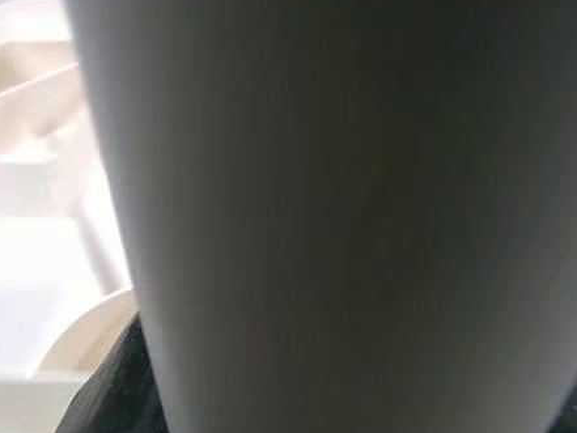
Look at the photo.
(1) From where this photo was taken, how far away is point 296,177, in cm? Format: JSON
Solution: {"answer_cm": 5.0}
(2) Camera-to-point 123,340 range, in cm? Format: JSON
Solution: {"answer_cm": 6.9}
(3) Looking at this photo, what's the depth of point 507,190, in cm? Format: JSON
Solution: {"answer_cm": 5.0}
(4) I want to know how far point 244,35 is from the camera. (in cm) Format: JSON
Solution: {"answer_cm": 4.6}
